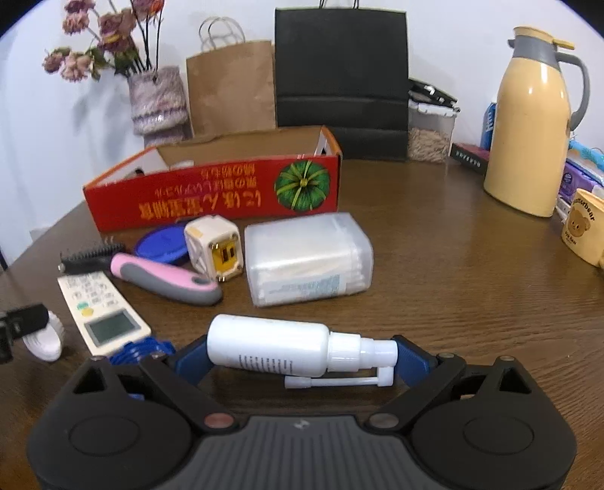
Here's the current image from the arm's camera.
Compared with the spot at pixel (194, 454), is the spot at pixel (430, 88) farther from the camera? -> Yes.
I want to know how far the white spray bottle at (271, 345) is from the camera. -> 11.8 cm.
